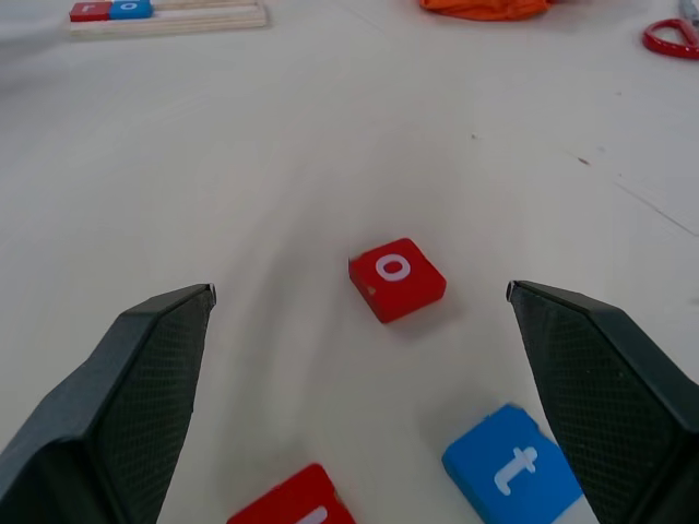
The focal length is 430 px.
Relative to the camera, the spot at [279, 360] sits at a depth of 6.3 inches.
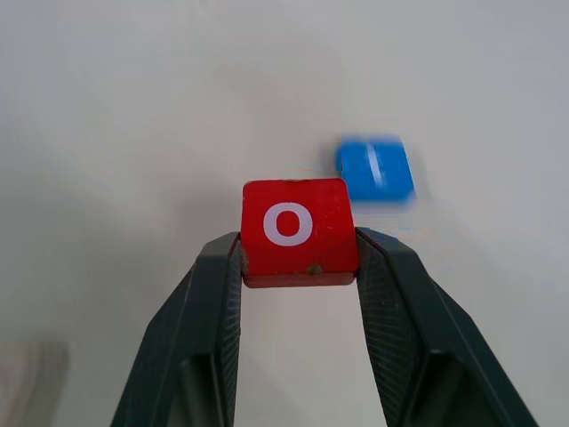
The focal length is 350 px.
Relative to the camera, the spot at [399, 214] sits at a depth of 6.1 inches.
